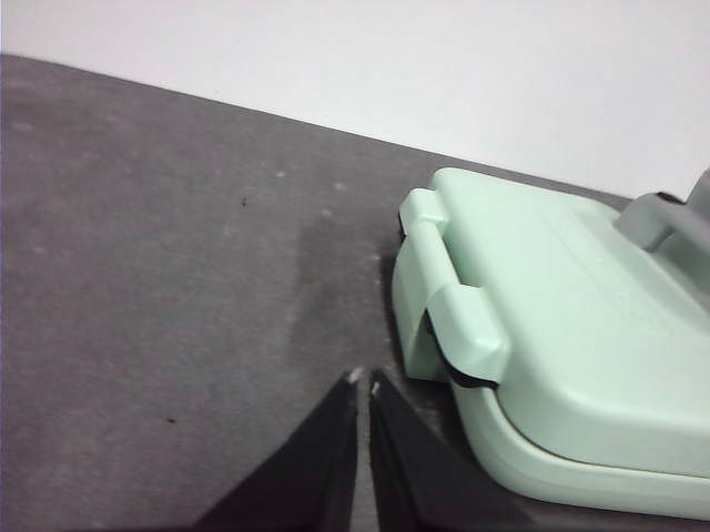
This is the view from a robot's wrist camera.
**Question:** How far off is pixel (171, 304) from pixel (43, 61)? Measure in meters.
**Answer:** 0.508 meters

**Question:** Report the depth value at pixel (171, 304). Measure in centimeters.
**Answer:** 31.3 centimeters

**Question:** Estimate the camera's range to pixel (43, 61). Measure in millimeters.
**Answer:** 631 millimeters

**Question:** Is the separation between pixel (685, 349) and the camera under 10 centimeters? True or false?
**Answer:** False

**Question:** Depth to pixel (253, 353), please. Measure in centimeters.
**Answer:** 29.6 centimeters

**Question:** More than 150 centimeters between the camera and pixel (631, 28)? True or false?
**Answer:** False

